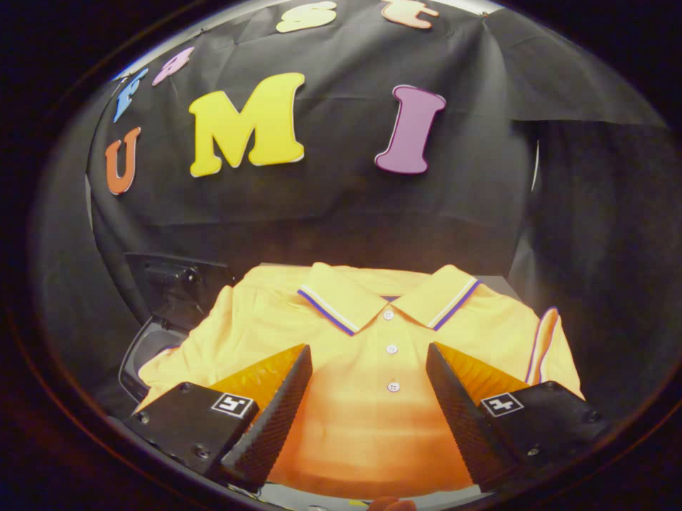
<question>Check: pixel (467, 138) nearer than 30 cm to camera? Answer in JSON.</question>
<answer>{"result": false}</answer>
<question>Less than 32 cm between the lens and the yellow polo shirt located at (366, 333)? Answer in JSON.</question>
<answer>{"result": true}</answer>
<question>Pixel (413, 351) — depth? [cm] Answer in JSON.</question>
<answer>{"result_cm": 14.2}</answer>
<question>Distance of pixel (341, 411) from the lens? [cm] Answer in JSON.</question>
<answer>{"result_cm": 10.5}</answer>
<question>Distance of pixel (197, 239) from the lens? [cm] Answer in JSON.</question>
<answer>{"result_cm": 67.0}</answer>
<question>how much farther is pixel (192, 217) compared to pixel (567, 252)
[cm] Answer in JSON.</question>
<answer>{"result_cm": 30.6}</answer>
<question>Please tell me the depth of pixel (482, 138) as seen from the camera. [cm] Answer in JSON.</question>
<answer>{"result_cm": 43.3}</answer>
